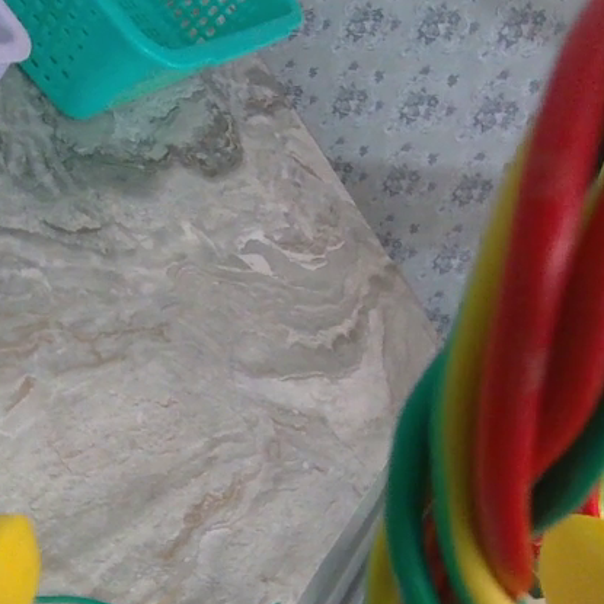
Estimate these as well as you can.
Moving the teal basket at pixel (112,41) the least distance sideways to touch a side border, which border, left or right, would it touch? left
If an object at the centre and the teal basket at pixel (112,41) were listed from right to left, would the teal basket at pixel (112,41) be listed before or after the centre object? after
